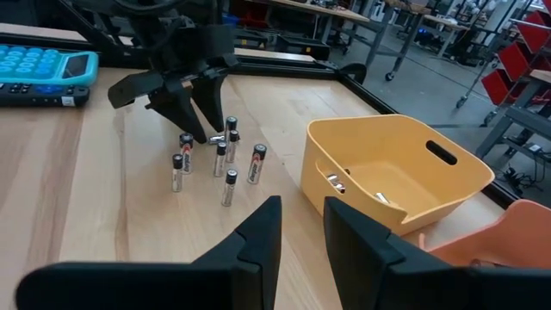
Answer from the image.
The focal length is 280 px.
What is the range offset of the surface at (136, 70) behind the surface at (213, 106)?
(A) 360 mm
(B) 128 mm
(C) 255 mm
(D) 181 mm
B
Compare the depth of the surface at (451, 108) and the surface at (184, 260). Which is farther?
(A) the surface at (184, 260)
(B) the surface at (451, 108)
B
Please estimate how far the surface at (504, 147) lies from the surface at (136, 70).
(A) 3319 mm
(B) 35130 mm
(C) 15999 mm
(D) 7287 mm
A
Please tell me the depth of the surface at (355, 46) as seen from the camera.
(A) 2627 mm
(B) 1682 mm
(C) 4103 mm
C
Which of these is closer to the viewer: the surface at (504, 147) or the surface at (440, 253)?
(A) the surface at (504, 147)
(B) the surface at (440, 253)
B
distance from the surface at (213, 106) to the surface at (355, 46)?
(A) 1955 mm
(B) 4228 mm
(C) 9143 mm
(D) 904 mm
B
